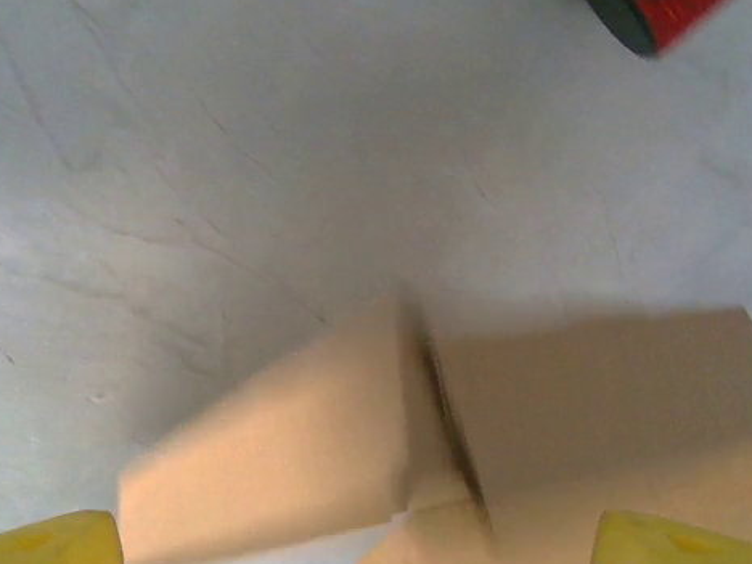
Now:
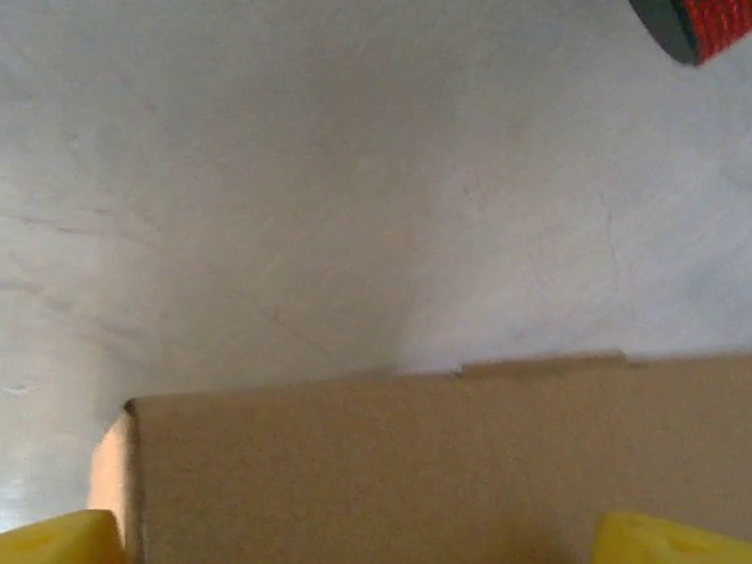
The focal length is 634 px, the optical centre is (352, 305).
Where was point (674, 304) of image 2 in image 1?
[677, 295]
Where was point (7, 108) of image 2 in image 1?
[111, 135]
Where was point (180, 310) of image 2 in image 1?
[240, 314]
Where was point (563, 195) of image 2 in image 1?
[563, 191]
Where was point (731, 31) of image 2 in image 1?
[679, 21]
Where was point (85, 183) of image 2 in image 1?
[168, 197]
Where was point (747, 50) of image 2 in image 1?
[705, 54]
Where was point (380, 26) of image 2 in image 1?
[401, 51]
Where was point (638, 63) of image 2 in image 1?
[614, 70]
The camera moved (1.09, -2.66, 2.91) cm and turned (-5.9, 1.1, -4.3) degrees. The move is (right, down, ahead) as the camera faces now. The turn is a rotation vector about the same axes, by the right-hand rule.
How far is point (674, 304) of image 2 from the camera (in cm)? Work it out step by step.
Match in image 1: (677, 295)
Lens distortion: small
Corrected for the turn = (677, 295) rotated by (5.9, -1.1, 4.3) degrees = (666, 254)
Parallax in y = 254 − 304 = -50 px
Pixels from centre = 254 − 305 = -51 px
Depth = (focal length × move down − pixels from centre × move ahead) / parallax = (634 × (-2.66) − (-51) × 2.91) / (-50) = (-1686.44 − (-148.41)) / (-50) = -1538.03 / (-50) = 30.8 cm
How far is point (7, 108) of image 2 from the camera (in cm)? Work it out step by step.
Match in image 1: (111, 135)
Lens distortion: small
Corrected for the turn = (111, 135) rotated by (5.9, -1.1, 4.3) degrees = (105, 42)
Parallax in x = 105 − 7 = 98 px
Pixels from centre = 105 − 352 = -247 px
Depth = (focal length × move right − pixels from centre × move ahead) / parallax = (634 × 1.09 − (-247) × 2.91) / 98 = (691.06 − (-718.77)) / 98 = 1409.83 / 98 = 14.4 cm
